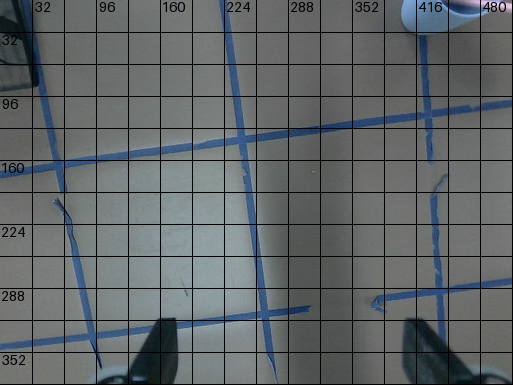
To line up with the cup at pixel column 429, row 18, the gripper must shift right.
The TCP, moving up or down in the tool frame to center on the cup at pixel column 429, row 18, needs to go 21.7 centimeters up.
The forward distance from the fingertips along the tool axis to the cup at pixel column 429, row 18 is 26.2 centimeters.
